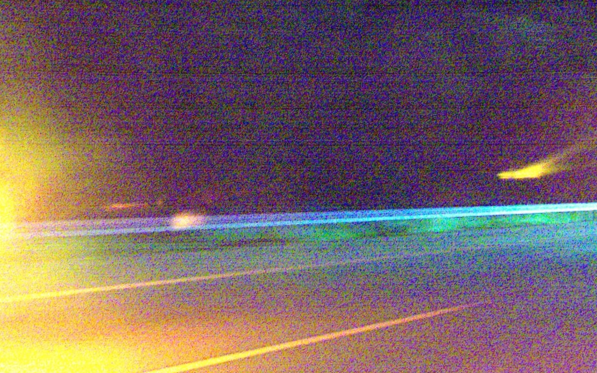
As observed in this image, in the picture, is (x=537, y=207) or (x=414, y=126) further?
(x=414, y=126)

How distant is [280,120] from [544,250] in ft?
36.4

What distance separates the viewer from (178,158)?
52.3 ft

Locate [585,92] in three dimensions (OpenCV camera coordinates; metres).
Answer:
(22.62, -7.14, 44.50)

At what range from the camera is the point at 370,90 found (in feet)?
80.4

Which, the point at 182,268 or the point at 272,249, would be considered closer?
the point at 182,268

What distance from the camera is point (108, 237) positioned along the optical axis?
13872 mm

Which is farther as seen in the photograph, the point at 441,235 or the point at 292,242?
the point at 441,235

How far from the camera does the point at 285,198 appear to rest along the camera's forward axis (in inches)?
727

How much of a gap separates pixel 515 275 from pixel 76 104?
12.2m

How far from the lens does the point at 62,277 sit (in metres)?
9.15

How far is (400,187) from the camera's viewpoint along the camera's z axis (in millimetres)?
20876

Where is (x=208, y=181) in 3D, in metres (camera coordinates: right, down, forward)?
(-2.59, -0.15, 16.61)

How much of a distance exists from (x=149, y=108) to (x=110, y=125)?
137cm

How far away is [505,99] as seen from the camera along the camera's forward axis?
1291 inches

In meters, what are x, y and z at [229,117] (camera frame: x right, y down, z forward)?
(-2.04, -1.95, 16.89)

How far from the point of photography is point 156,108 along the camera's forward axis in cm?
1625

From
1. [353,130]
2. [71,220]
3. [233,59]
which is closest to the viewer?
[71,220]

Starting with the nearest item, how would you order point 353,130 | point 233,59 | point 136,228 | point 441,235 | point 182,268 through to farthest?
point 182,268 < point 136,228 < point 441,235 < point 353,130 < point 233,59

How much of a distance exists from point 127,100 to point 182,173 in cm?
320

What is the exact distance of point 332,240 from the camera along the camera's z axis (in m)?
15.2

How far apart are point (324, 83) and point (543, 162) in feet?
51.2

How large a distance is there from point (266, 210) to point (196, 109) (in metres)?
4.02
